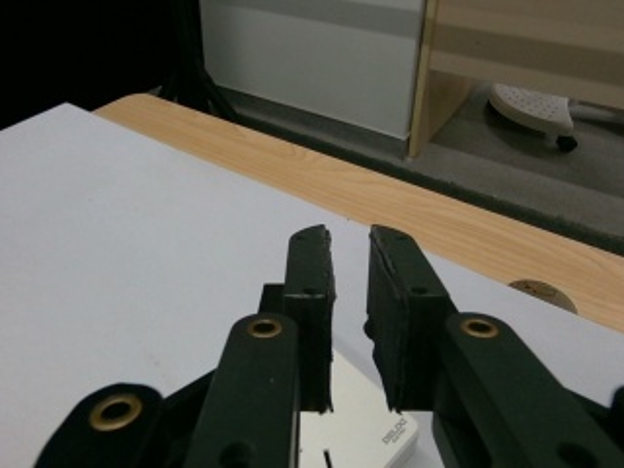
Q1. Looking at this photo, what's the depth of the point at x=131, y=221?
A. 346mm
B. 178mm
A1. A

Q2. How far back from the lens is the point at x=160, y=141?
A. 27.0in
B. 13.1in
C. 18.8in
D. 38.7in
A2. C

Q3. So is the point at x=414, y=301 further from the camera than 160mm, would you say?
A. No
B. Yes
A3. A

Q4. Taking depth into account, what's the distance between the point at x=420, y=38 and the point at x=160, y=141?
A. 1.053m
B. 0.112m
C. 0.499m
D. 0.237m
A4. A

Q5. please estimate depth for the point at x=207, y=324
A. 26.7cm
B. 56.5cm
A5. A

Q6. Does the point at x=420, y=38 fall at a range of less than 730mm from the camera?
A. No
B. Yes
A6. A

